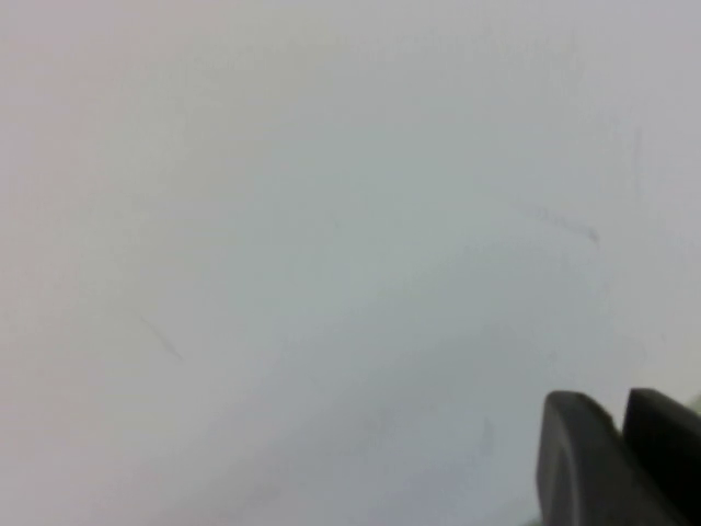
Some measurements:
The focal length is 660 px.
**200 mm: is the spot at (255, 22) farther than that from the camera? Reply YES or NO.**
YES

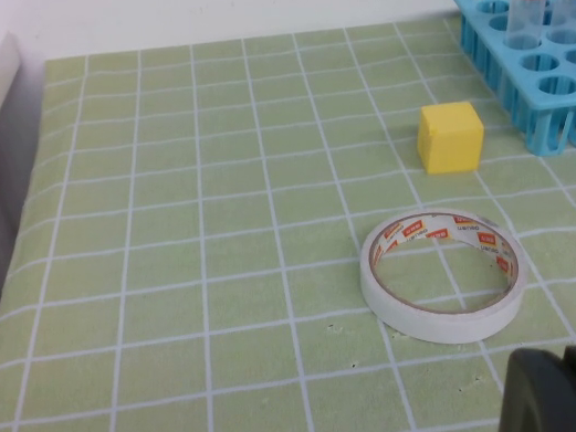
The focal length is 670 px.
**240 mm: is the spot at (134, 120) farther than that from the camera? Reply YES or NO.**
YES

